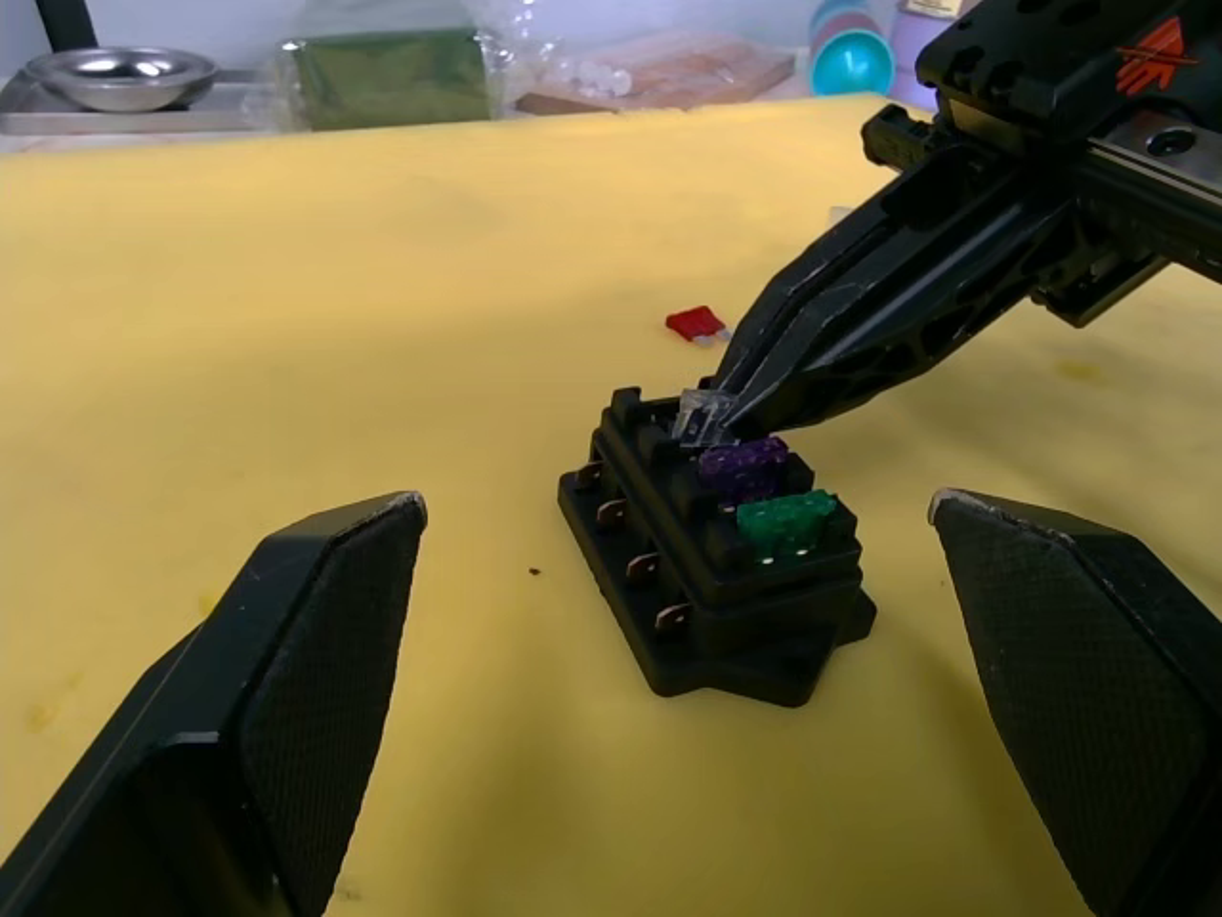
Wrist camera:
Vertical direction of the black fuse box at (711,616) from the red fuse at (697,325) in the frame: down
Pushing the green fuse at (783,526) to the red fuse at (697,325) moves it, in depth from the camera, farther
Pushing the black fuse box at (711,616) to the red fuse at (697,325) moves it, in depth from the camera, farther
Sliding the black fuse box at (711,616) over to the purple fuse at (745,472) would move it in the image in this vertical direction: up.
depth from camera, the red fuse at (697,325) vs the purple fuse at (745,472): farther
